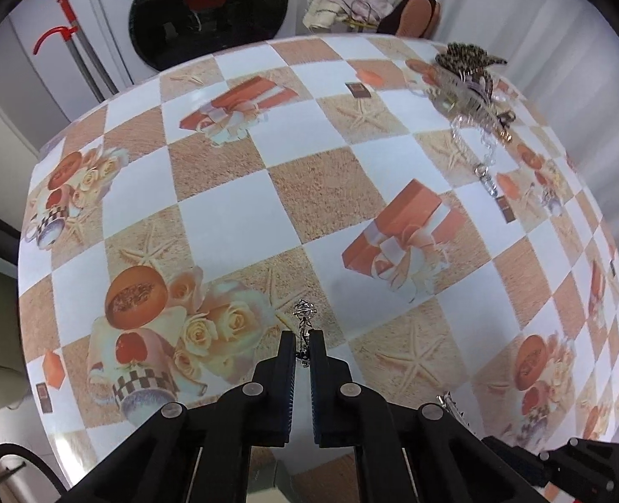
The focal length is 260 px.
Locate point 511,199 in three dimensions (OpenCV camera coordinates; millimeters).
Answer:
(196, -54, 195)

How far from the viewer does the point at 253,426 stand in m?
0.07

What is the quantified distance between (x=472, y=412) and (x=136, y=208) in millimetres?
281

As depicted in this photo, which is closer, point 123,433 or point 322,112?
point 123,433

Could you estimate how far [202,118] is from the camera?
0.19m

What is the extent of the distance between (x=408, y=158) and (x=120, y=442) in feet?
0.99

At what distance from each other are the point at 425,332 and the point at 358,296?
1.95 inches

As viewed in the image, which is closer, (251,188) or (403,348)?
(403,348)

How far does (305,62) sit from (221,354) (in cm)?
28.4

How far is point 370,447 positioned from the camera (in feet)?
0.17

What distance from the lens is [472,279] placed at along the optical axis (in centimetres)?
16.2

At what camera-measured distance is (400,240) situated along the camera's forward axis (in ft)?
0.55

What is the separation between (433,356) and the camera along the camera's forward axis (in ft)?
0.47

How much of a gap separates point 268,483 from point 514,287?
218 mm

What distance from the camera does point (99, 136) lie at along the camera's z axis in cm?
18.2

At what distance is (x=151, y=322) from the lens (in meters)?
0.14

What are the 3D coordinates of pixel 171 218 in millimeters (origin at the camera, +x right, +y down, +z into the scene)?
(-93, -24, 160)

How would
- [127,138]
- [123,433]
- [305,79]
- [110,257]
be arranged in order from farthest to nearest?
[305,79] → [127,138] → [110,257] → [123,433]

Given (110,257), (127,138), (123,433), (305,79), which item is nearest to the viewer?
(123,433)

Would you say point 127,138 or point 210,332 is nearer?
point 210,332

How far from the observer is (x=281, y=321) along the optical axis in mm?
143

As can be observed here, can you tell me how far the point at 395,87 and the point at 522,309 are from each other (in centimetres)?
24.7

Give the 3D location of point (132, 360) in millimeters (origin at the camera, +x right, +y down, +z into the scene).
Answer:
(-111, 67, 126)
